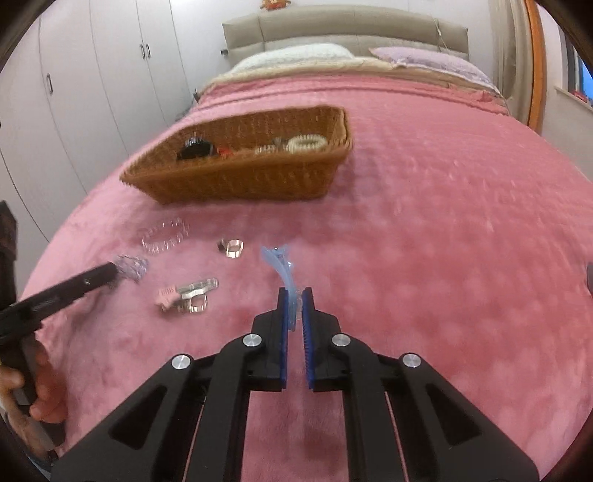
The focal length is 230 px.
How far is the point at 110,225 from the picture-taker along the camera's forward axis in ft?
0.857

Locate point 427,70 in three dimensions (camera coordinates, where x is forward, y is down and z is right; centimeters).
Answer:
(76.3, -85.9, 66.2)

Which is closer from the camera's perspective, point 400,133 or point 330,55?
point 400,133

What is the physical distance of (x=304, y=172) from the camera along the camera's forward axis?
193mm

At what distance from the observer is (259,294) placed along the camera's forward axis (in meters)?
0.159

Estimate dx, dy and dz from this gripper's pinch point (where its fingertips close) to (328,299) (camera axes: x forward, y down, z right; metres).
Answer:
(0.019, 0.002, 0.021)

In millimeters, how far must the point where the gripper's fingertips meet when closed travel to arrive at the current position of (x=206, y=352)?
70

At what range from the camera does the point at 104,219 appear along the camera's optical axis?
281 millimetres

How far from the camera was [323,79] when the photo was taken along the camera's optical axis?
86.2cm

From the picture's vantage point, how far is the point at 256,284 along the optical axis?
0.165 m

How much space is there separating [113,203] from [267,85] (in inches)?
35.91

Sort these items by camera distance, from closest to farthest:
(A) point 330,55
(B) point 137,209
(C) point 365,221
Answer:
1. (C) point 365,221
2. (B) point 137,209
3. (A) point 330,55

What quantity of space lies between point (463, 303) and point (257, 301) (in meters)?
0.149

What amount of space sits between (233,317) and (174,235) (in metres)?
0.127

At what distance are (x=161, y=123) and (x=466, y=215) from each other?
188.0 cm

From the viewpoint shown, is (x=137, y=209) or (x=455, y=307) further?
(x=137, y=209)

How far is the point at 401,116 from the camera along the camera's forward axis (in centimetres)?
43.3

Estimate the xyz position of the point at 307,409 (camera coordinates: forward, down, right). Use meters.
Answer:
(0.100, 0.091, 0.006)

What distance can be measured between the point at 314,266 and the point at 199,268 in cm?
9.8

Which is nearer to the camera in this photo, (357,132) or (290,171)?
(290,171)

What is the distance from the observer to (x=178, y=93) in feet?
4.789

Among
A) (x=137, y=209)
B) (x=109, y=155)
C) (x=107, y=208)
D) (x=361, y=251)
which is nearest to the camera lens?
(x=361, y=251)

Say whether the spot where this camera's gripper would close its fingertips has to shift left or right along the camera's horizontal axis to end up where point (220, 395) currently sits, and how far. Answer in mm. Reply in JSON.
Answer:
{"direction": "left", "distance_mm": 23}

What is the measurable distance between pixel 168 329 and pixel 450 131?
56.9cm

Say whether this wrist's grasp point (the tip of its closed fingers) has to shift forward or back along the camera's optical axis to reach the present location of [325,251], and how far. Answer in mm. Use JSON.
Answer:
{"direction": "forward", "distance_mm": 50}

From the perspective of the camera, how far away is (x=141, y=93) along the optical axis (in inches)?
41.79

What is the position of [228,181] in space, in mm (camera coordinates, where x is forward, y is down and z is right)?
(215, -60, -66)
